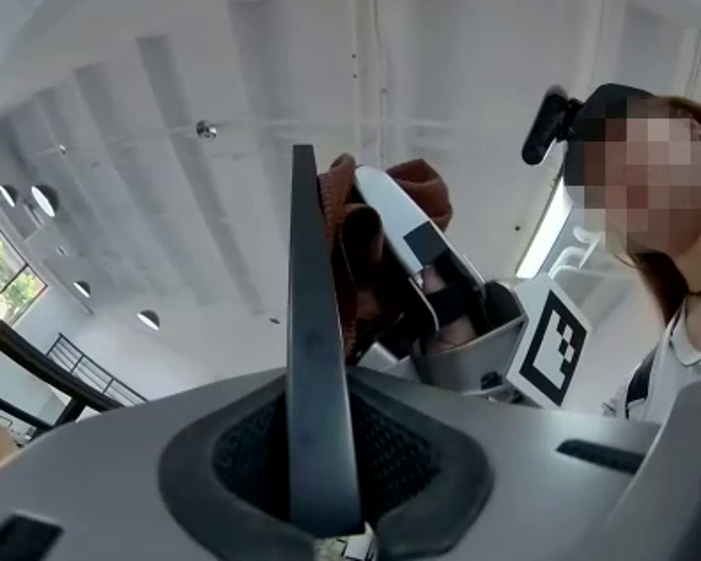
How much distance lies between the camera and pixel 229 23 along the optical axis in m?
1.691

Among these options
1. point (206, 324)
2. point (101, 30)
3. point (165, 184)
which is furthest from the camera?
point (206, 324)

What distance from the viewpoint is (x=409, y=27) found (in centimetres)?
155.1

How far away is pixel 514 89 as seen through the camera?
1.735 meters

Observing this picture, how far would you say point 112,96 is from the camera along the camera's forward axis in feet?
7.566

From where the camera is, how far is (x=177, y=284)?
5.075 m

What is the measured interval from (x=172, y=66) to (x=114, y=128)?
1.648 metres

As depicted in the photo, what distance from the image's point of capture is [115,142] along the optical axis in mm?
2844

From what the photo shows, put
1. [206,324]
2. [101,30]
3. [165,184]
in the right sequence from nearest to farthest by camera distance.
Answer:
[101,30]
[165,184]
[206,324]

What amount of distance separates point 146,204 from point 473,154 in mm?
4847

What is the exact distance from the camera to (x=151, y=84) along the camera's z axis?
7.288ft

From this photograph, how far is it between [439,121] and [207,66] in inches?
97.08

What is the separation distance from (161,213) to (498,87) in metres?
4.900

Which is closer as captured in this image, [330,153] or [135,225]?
[330,153]

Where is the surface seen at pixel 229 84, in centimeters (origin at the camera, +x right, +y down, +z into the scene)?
(-124.7, -205.8, 218.7)

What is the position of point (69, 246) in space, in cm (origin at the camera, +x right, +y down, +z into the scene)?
(-655.0, -55.0, 433.9)

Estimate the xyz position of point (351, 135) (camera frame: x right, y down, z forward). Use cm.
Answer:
(3.4, -140.6, 238.3)

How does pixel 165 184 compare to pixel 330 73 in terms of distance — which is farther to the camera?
pixel 165 184

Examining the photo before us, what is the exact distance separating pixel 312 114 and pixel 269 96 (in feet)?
1.632

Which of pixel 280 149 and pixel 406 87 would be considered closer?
pixel 406 87

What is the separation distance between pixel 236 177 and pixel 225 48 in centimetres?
160.2

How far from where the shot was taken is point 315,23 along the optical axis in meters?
1.639

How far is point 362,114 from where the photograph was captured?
2191mm
